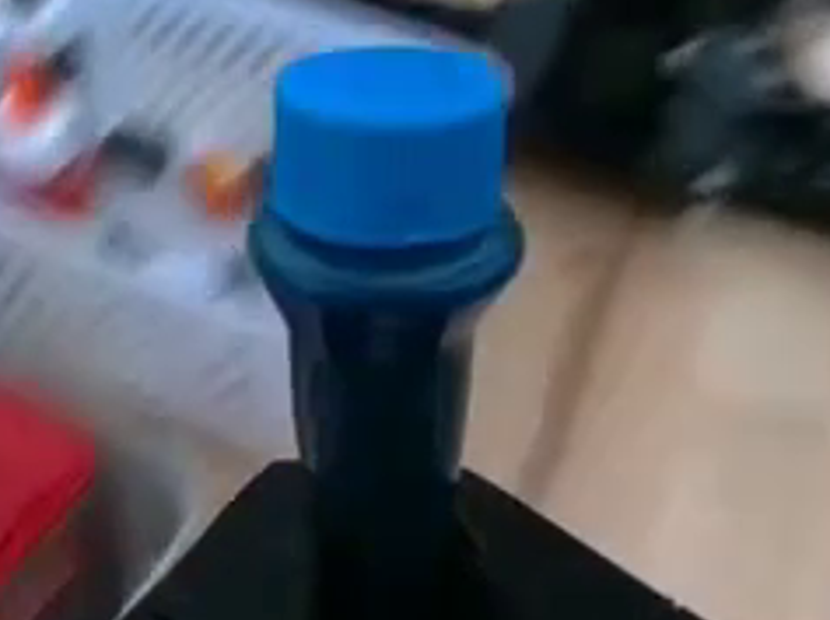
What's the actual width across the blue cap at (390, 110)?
16 millimeters.
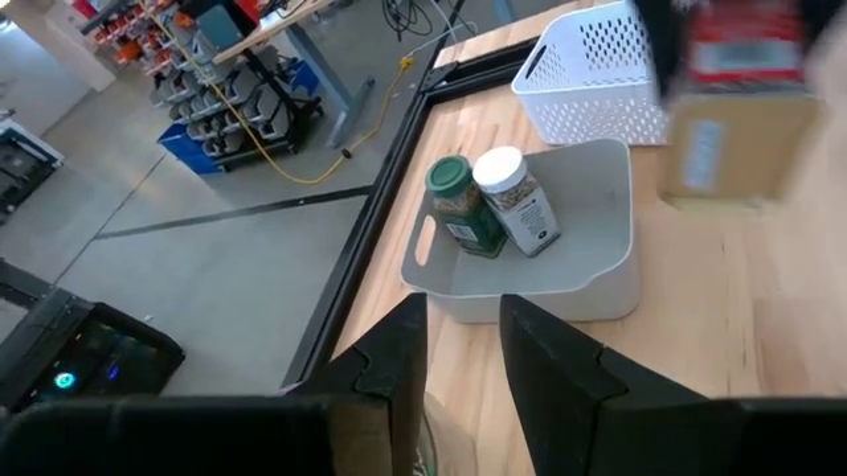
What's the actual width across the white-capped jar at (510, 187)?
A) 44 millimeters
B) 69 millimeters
A
